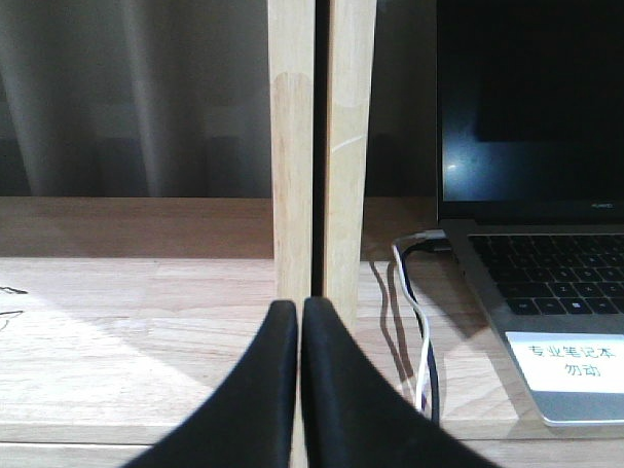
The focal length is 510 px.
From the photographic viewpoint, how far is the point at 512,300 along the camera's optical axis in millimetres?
374

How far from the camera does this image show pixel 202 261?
43.7cm

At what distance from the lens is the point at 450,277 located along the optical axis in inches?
16.34

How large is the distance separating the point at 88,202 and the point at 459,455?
22.01 inches

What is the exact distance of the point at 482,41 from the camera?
0.460 meters

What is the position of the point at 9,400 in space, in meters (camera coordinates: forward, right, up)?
(0.305, -0.180, -0.099)

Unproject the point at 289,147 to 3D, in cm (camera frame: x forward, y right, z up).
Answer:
(21.1, -1.0, 3.6)

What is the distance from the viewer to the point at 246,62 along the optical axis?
567 millimetres

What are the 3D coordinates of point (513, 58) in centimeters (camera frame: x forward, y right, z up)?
(45.5, 18.0, 15.8)

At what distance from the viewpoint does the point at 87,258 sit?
0.444 meters

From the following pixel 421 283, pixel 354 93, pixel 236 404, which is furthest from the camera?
pixel 421 283

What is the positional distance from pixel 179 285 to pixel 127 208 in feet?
0.565

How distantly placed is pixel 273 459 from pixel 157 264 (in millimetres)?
394

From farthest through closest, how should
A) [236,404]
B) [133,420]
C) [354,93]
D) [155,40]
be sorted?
[155,40] → [133,420] → [354,93] → [236,404]

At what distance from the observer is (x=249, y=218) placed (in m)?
0.513

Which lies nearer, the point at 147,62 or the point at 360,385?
the point at 360,385

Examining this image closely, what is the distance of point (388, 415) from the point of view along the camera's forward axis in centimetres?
7.4

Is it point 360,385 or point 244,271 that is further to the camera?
point 244,271

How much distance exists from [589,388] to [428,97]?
34.1cm

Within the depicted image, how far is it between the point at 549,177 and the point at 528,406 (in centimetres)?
24.8

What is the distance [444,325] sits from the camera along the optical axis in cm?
36.5

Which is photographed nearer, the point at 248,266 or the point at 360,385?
the point at 360,385

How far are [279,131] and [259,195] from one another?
0.412 metres
